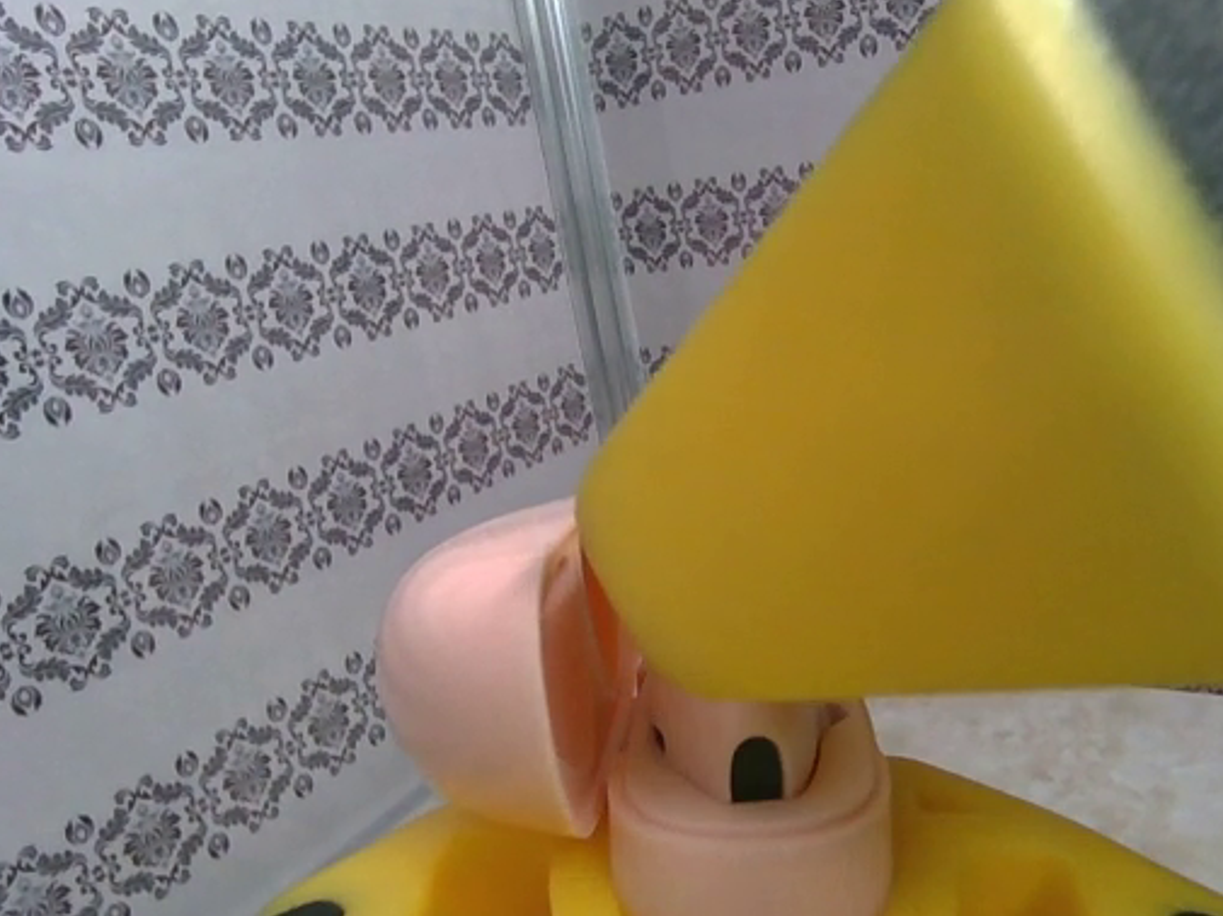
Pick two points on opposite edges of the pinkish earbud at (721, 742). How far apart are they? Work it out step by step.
Real size ~ 1.3 cm
Edges: (649, 730), (816, 760)
Size in pixels = sqrt((816 - 649)**2 + (760 - 730)**2) = 170 px
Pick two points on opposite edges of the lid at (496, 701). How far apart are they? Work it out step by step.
Real size ~ 2.1 cm
Edges: (462, 533), (522, 823)
Size in pixels = sqrt((522 - 462)**2 + (823 - 533)**2) = 296 px
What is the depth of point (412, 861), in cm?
6.7
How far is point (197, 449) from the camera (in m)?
0.549
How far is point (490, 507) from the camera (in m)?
0.748
